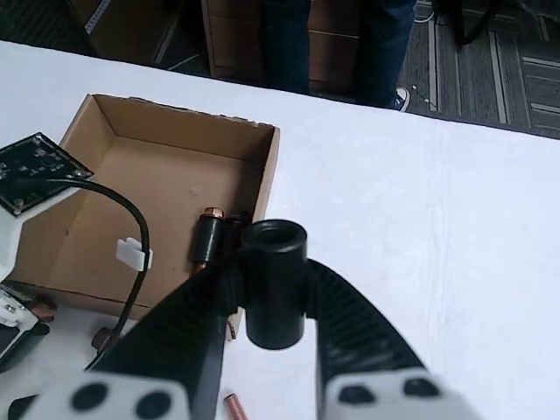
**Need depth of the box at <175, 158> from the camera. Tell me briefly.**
Depth: 34.5 cm.

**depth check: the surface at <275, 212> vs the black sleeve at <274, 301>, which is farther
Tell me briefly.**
The surface at <275, 212>.

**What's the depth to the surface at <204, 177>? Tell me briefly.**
Somewhere near 33.9 cm.

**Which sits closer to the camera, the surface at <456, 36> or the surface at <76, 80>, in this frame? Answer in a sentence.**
The surface at <76, 80> is in front.

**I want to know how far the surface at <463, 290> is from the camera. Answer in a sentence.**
I'd say 30.3 cm.

